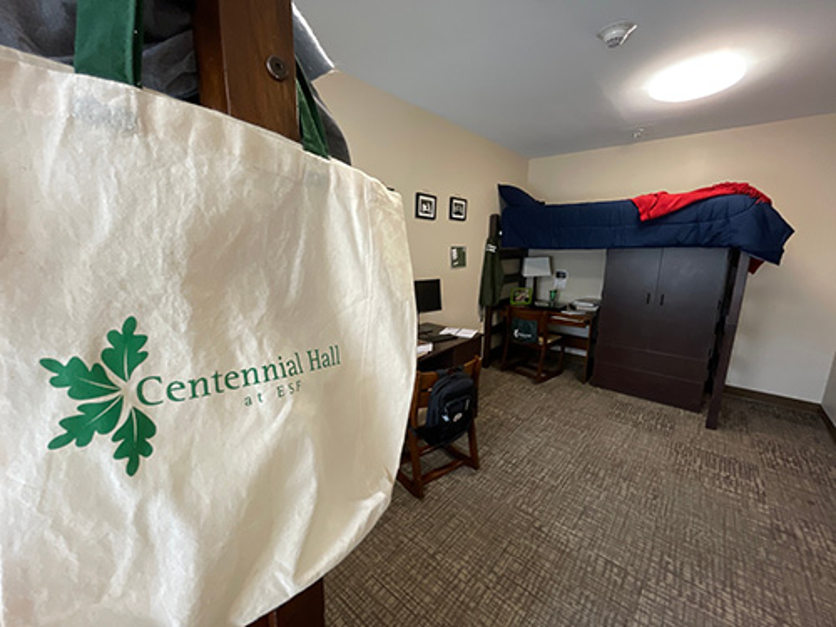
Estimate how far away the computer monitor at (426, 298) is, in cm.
277.9
